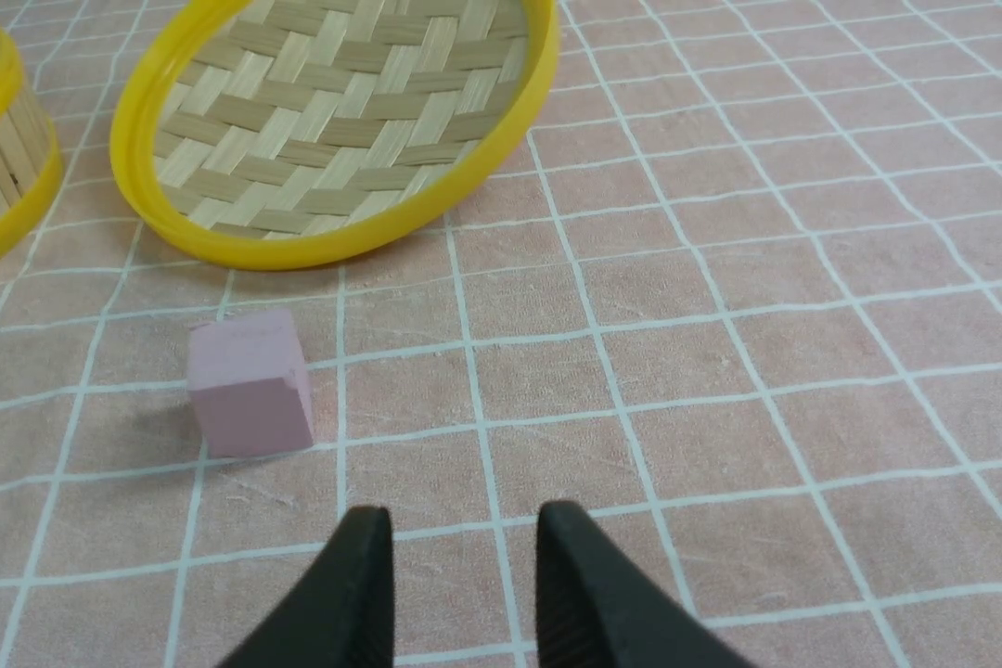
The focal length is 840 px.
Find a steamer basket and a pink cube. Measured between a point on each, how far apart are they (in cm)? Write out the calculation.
Steamer basket: at (323, 114), depth ≈ 42.7 cm
Pink cube: at (245, 372), depth ≈ 26.8 cm
Gap in the image plane ≈ 12.7 cm
Depth gap = 42.7 - 26.8 = 15.9 cm
Total distance = sqrt(gap in the image plane^2 + depth gap^2) = sqrt(12.7^2 + 15.9^2) = 20.3 cm
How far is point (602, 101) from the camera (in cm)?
44.8
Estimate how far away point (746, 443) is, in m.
0.272
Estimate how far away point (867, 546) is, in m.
0.241
